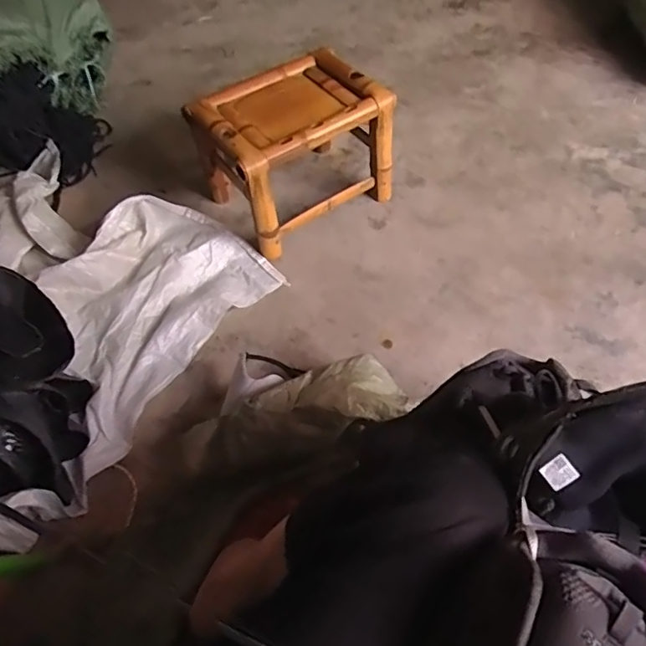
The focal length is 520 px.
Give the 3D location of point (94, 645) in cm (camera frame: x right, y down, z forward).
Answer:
(-29.2, 41.2, 66.4)

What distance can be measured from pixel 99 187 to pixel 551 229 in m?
1.175

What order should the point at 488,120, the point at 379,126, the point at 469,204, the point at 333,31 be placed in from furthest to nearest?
1. the point at 333,31
2. the point at 488,120
3. the point at 469,204
4. the point at 379,126

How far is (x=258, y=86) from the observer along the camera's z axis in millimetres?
1151

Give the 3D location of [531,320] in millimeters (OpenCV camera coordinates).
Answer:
(408, -4, 1015)

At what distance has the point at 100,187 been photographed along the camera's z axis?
4.718ft

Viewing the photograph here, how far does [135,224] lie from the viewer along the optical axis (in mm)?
1191

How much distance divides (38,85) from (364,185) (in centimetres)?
96.2

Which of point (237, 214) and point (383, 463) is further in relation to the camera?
point (237, 214)

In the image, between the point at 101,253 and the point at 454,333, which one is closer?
the point at 454,333

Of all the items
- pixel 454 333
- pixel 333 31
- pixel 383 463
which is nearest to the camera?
pixel 383 463

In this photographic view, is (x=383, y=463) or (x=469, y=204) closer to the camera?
(x=383, y=463)

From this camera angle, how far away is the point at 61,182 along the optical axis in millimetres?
1365

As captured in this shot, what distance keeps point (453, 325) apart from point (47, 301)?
728 millimetres

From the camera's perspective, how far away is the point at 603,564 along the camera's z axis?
13.36 inches

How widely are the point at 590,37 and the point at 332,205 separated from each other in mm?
1178

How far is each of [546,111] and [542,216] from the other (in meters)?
0.412

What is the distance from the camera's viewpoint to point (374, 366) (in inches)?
34.76

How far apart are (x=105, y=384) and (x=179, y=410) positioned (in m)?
0.147

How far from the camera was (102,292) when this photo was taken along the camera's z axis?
1.121 m

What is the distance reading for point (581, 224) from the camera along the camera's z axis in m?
1.172

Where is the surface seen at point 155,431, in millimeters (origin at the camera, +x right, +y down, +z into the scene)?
(-301, 194, 932)

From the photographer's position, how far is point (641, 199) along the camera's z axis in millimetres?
1208
